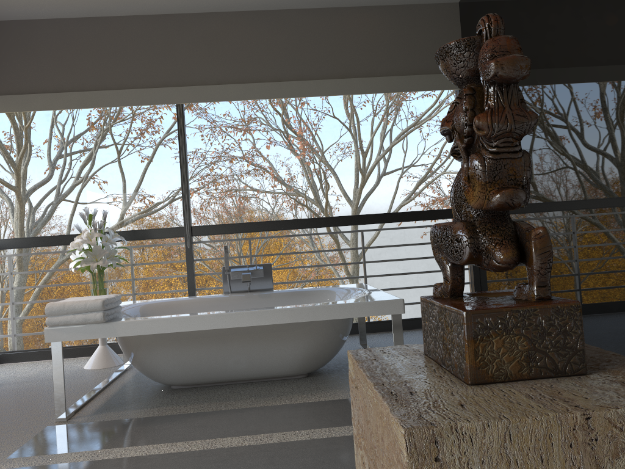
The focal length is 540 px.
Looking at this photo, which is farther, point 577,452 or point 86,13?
point 86,13

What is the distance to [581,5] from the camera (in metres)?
3.14

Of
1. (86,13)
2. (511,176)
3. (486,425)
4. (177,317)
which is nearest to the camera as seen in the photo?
(486,425)

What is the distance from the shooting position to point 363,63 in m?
4.98

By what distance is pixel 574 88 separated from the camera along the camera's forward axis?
3275 mm

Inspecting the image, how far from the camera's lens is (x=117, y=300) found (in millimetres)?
3113

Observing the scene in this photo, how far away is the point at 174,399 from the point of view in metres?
3.15

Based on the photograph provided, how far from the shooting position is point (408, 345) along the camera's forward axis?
0.74 metres

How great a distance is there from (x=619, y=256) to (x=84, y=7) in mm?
4490

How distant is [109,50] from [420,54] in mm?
2818

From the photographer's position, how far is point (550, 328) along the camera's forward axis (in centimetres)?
53

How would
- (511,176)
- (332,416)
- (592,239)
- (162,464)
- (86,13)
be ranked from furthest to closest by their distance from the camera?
(86,13), (592,239), (332,416), (162,464), (511,176)

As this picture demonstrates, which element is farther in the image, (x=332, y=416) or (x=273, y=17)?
(x=273, y=17)

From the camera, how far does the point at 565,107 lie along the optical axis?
3.38 metres

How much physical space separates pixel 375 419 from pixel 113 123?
19.2m

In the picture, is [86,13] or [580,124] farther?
[86,13]

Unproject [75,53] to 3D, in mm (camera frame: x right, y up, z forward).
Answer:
(-2096, 1556, 4797)

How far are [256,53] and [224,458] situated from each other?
3.70 metres

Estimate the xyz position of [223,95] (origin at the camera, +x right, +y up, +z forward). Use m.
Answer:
(-0.80, 1.20, 4.86)

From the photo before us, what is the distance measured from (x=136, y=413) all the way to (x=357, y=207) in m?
15.1

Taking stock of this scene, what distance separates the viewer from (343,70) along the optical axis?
16.3 feet

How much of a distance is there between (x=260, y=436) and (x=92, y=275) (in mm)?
2452

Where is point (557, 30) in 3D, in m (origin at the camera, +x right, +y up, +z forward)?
(1.55, 1.25, 3.41)
